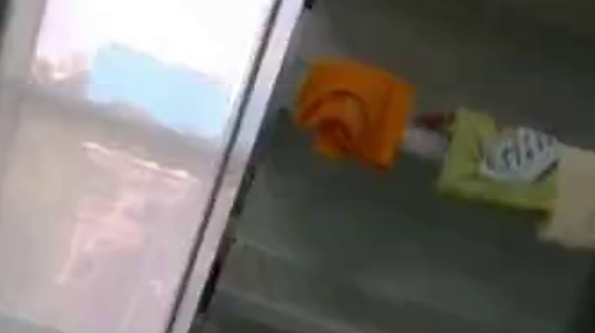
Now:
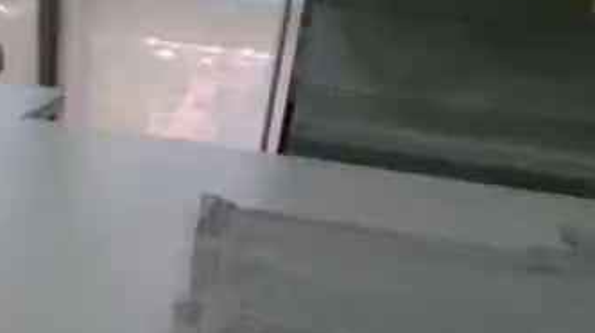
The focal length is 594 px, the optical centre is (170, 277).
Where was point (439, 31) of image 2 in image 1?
[377, 216]
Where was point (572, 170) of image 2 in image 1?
out of view
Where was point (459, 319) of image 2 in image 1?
out of view
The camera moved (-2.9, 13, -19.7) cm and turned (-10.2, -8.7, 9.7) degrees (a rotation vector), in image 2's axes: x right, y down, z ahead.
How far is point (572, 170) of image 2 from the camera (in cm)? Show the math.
In image 1: out of view, so can't triangulate
Depth ~ 116.0 cm
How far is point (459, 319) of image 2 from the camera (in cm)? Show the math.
In image 1: out of view, so can't triangulate
Depth ~ 37.3 cm
